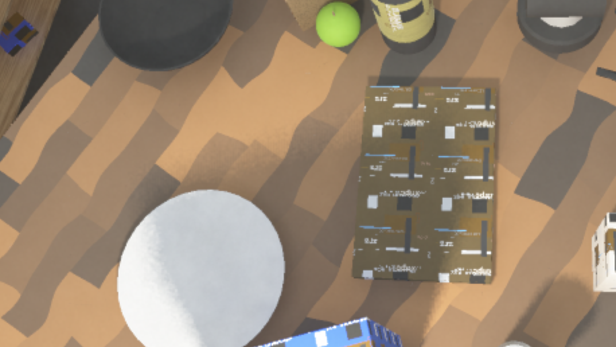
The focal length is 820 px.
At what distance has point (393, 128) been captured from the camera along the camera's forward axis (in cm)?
104.8

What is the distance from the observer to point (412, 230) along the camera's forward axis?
1.010m

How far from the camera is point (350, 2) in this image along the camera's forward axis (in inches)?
44.02

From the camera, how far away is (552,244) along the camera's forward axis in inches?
38.78

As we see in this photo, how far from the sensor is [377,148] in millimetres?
1046

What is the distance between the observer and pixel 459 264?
0.987 m

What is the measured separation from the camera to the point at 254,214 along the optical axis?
106.2cm

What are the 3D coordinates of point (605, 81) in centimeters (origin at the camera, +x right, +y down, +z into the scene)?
(38.3, -11.8, 101.9)

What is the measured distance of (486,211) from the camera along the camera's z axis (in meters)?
0.995

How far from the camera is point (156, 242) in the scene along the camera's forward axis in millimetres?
1088
